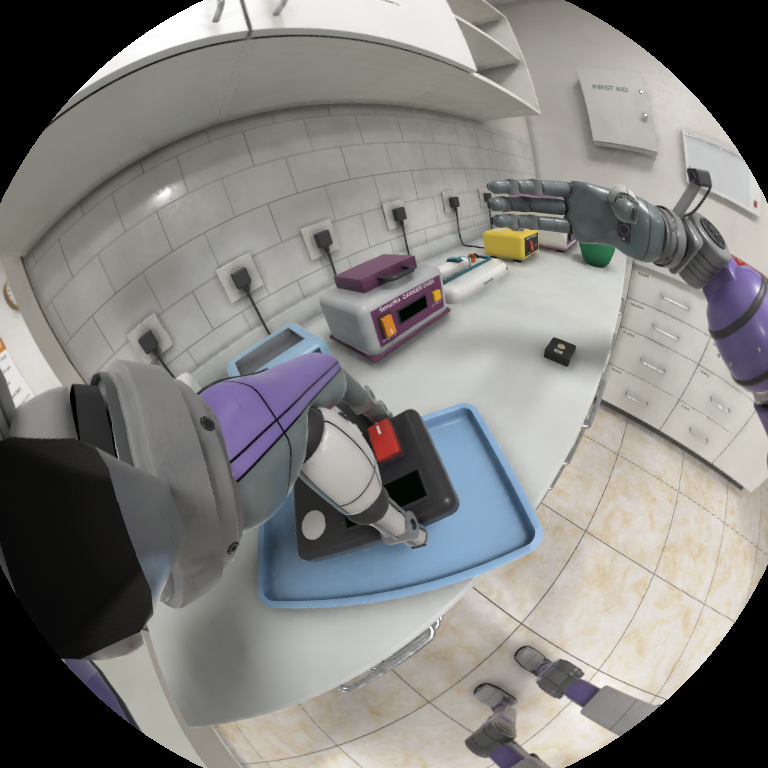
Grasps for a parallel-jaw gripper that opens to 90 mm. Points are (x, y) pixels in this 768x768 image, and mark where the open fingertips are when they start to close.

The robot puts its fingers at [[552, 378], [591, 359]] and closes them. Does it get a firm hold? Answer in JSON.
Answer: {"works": false, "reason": "slips"}

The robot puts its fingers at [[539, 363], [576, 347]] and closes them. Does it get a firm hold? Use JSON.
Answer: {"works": true}

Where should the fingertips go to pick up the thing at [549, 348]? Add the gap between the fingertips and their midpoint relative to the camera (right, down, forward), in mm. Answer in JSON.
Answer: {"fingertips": [[536, 361], [577, 347]], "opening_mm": 85, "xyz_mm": [246, -42, 302]}

